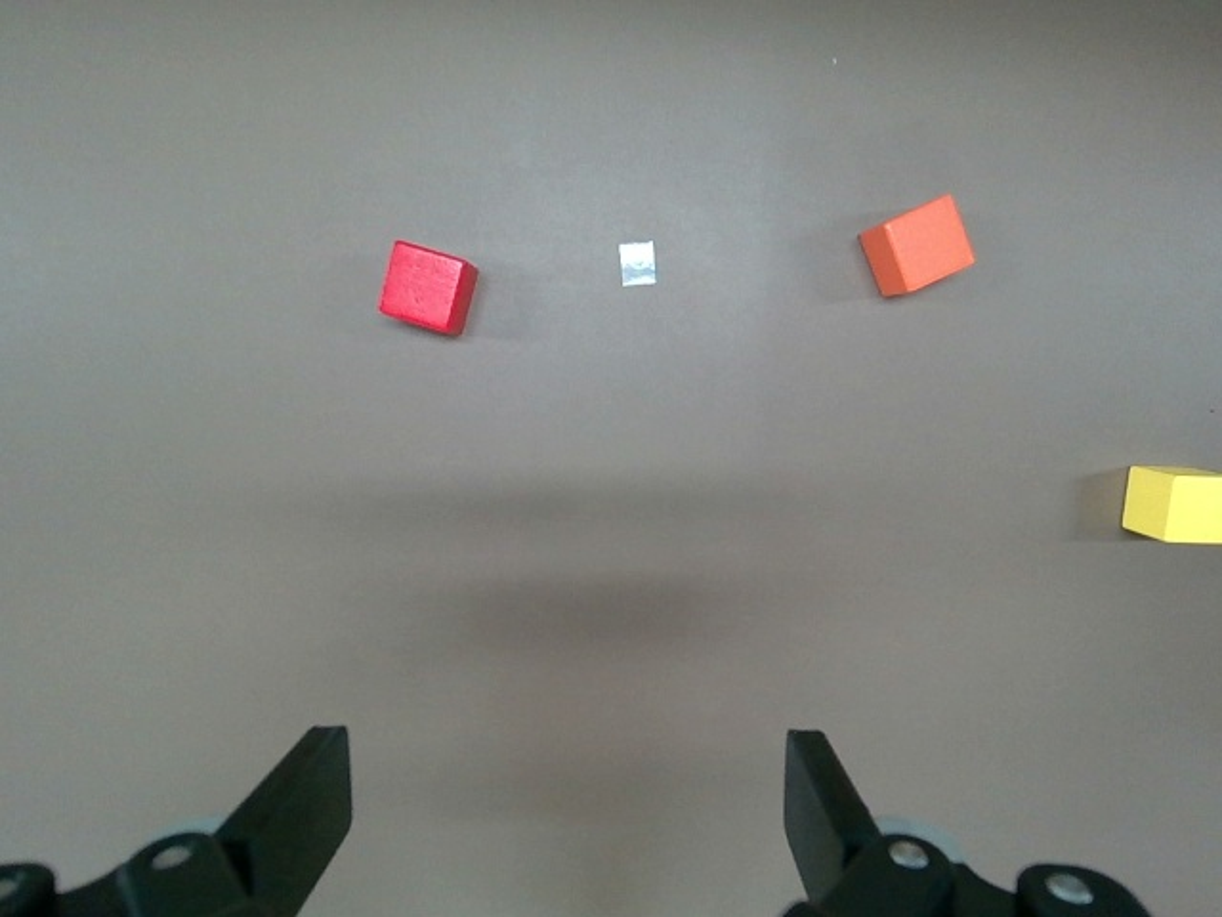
If this photo were rotated 180 degrees, which would then sit nearer the top edge, the red block @ (430, 285) or the yellow cube @ (1173, 505)?

The yellow cube

Does hugging the right side of the frame give more or less clearance from the yellow cube @ (1173, 505) than hugging the left side?

Less

If the red block @ (430, 285) were spun around to face directly toward the yellow cube @ (1173, 505), which side of the picture would it be facing, left or right?

Right

Which of the yellow cube @ (1173, 505) or the red block @ (430, 285) sits with a smaller gap to the image's upper border?

The red block

